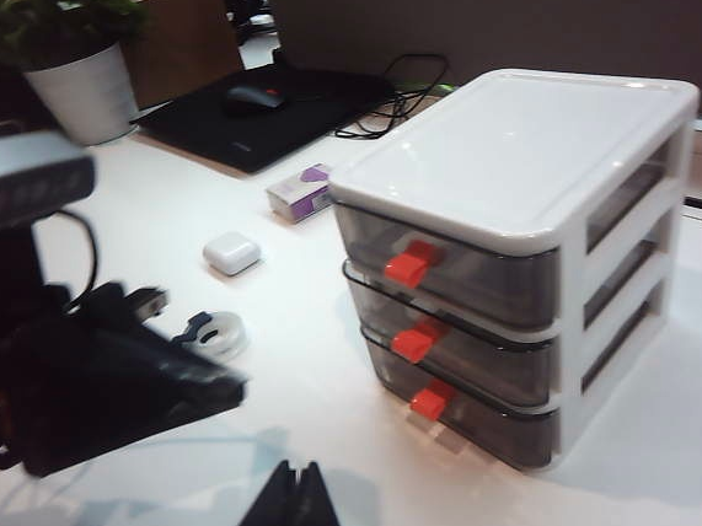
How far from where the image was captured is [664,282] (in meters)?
0.35

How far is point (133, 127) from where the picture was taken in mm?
961

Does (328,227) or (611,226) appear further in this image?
(328,227)

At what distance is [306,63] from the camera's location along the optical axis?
0.96 meters

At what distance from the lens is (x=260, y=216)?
619 mm

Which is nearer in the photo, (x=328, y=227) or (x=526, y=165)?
(x=526, y=165)

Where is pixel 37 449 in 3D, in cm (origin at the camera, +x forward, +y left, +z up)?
(22.5, 12.6, -7.5)

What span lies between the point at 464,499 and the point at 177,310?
30.8 centimetres

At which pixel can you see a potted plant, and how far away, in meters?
(75, 47), 0.860 meters

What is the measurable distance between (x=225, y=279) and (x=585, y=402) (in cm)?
33.5

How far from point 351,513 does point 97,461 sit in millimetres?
185

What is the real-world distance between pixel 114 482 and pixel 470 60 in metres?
0.60

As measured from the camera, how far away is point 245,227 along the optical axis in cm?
60.5

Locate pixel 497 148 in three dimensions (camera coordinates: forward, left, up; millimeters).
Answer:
(290, -76, 60)

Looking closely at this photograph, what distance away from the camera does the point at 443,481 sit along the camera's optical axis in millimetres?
318

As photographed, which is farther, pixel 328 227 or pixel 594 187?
pixel 328 227

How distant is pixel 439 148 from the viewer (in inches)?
11.95

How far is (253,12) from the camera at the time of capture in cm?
142.8
